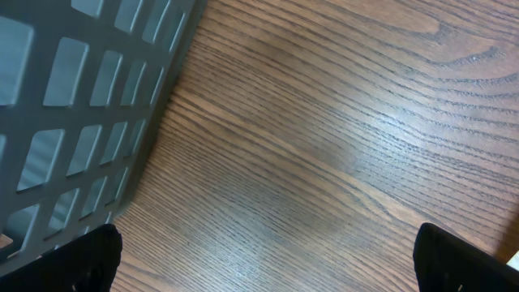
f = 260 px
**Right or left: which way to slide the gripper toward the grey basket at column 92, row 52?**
left

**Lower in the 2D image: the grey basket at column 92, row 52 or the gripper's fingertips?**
the gripper's fingertips

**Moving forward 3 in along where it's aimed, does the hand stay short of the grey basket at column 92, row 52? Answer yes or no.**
no

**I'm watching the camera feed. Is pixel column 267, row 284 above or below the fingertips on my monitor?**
below

